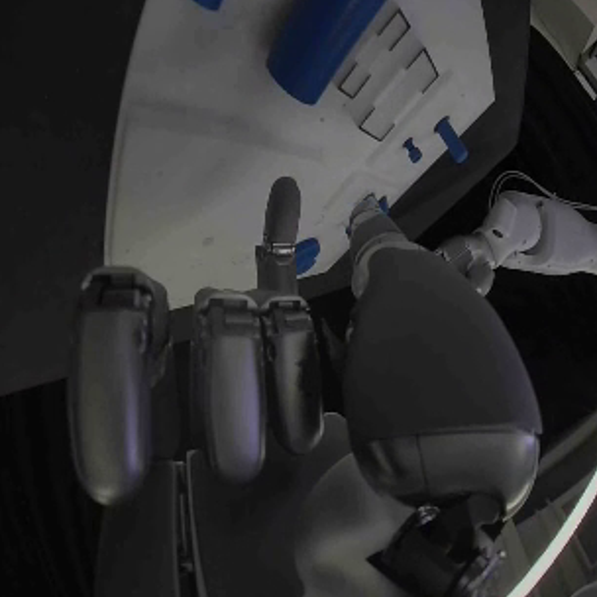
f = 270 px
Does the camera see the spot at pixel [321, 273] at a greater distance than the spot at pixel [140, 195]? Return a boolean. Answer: True
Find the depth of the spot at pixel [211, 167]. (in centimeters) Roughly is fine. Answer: I'd say 15 centimetres.
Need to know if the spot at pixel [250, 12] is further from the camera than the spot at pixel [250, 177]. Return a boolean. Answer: False
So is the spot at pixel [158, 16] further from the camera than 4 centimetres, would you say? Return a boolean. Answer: True
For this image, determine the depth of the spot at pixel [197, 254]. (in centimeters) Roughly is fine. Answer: 21 centimetres.
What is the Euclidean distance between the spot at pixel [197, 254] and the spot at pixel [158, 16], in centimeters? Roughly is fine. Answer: My estimate is 16 centimetres.
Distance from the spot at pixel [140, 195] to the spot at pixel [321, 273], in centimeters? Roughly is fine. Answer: It comes to 39 centimetres.
